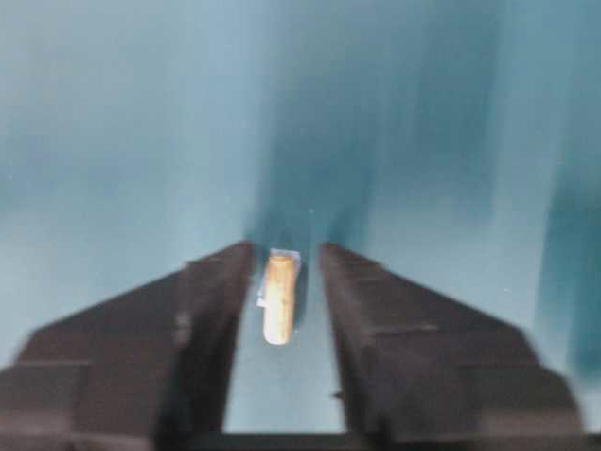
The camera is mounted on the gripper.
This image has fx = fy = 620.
Could you tell me how far apart the tabletop at x=110, y=141 and the rod at x=278, y=294 really are in centimeters? Digits only.

6.5

Compute the depth of pixel x=161, y=77 in camera coordinates. Give it in centimeters. Digits only.

17.1

At what distance from the camera does the rod at x=278, y=294 appear in centimeters? Digits only.

17.8

For the log: distance between pixel x=161, y=77 and pixel x=471, y=168 in centimeters? Digits only.

9.0

Less than 30 cm between the lens and the tabletop at x=110, y=141?

Yes

How much farther into the scene does pixel x=471, y=168 lie than pixel x=511, y=421 in centimeters? Digits only.

9.6

How far is pixel x=227, y=128 from where the picture was taken in centimeters? Digits only.

17.4

is pixel x=152, y=360 behind pixel x=418, y=218 depth-wise

No

